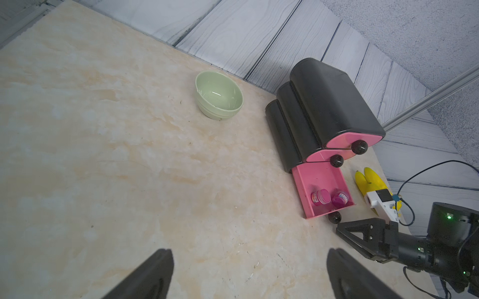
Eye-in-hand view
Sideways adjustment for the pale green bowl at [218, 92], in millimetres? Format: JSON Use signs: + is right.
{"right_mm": -62}

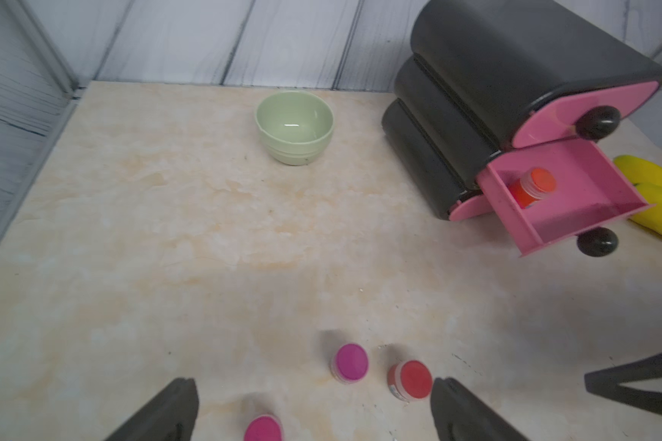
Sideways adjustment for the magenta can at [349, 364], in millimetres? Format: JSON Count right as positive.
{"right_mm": 41}

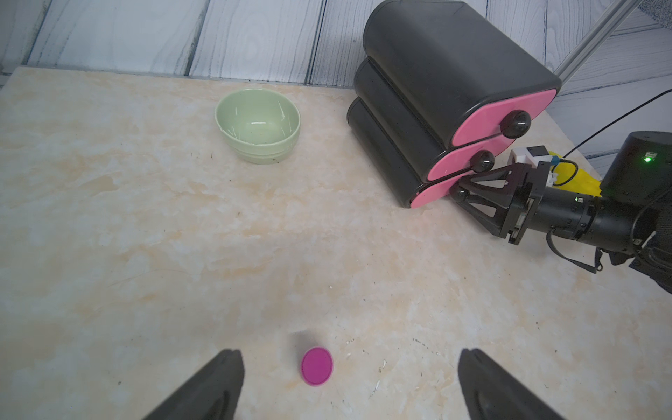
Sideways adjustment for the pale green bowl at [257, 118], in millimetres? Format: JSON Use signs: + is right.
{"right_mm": -130}

